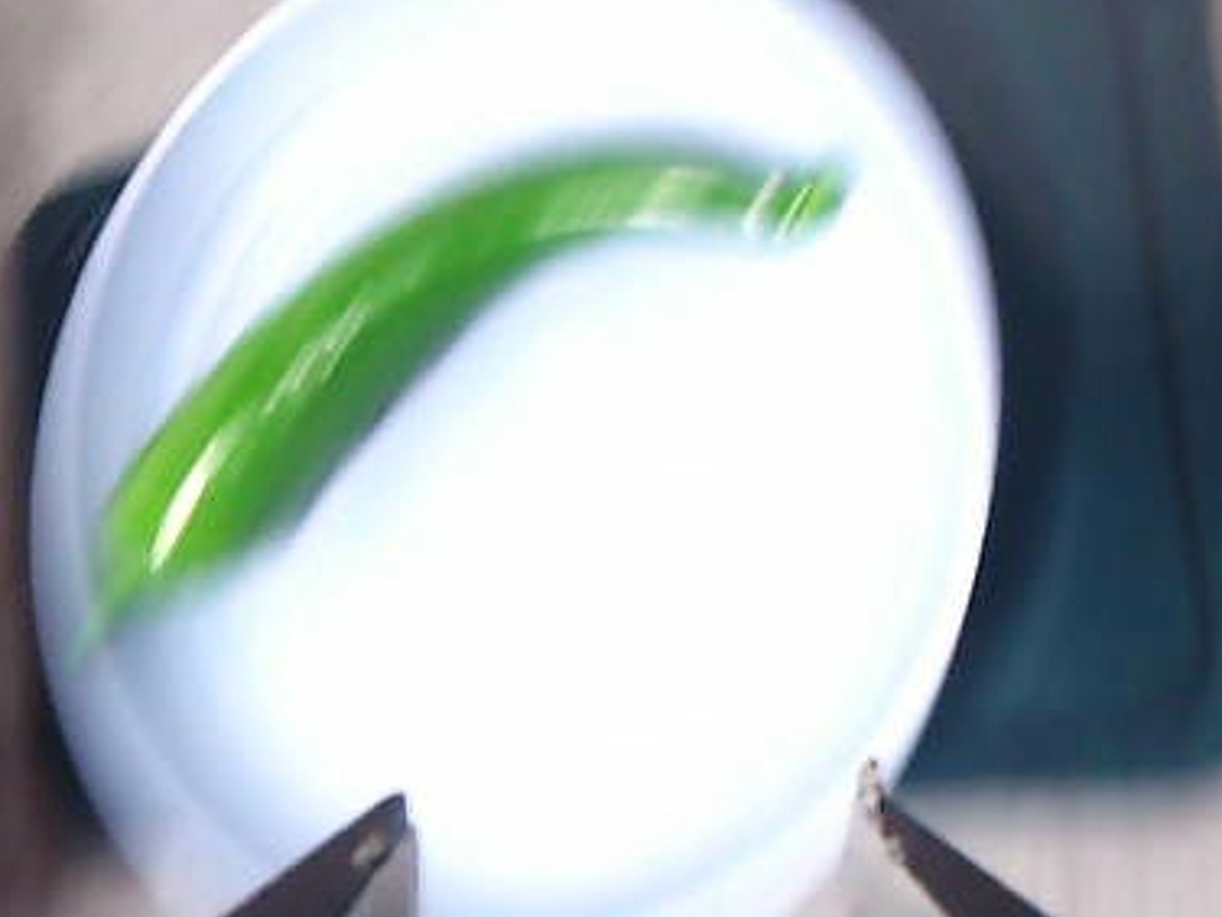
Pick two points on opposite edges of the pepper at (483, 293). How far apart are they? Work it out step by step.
True size ≈ 13.9 cm
Edge pixels: (106, 513), (718, 157)
Size in the image = √((718 - 106)² + (513 - 157)²) = 708 px
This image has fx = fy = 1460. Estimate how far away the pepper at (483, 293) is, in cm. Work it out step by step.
Distance = focal length · true size / size in the image = 1460 · 13.9 / 708 = 28.7 cm
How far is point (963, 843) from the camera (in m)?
0.248
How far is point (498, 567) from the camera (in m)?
0.284
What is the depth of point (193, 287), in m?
0.303
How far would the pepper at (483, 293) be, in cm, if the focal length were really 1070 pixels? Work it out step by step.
Distance = focal length · true size / size in the image = 1070 · 13.9 / 708 = 21.0 cm
